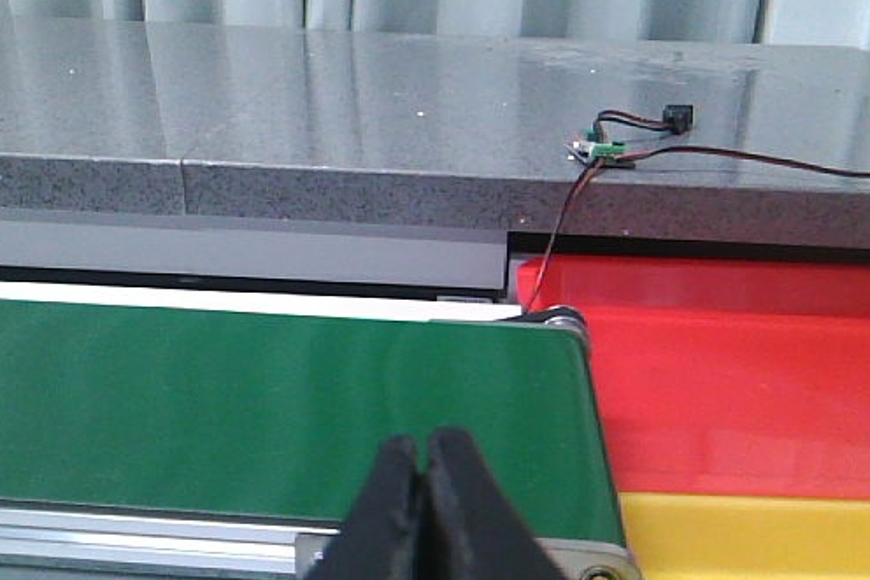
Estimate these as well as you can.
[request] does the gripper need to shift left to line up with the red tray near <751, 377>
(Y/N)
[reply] N
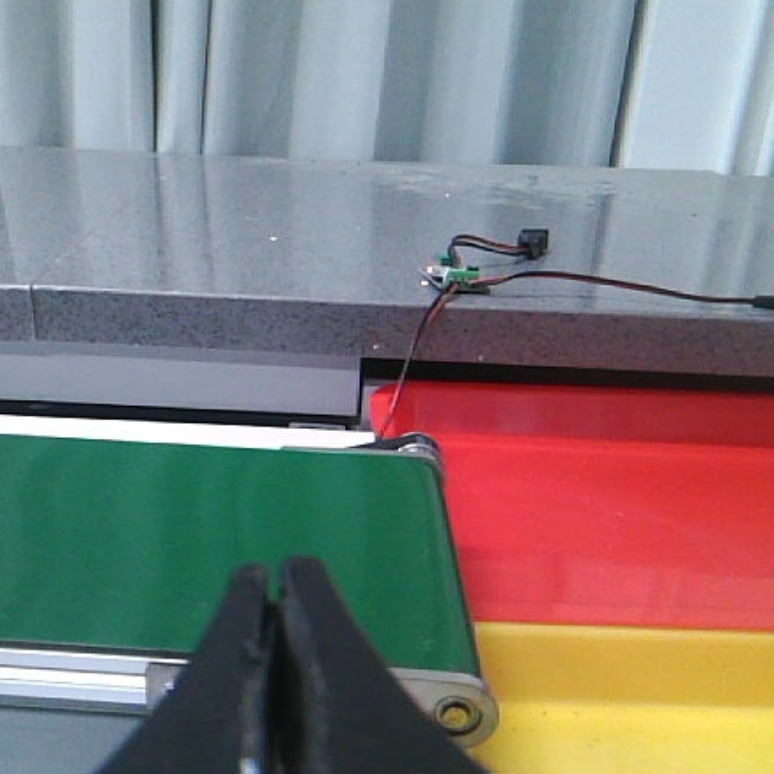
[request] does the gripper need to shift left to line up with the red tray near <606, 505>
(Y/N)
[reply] N
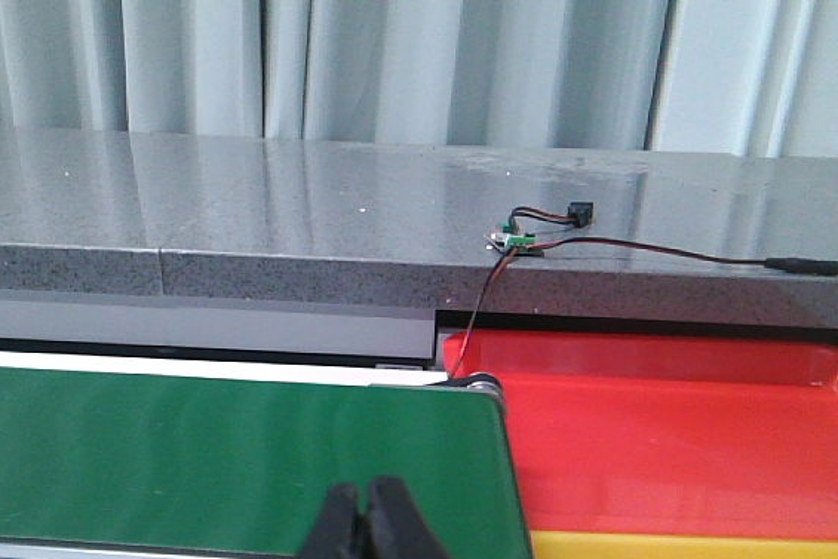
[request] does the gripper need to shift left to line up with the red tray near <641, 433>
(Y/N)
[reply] N
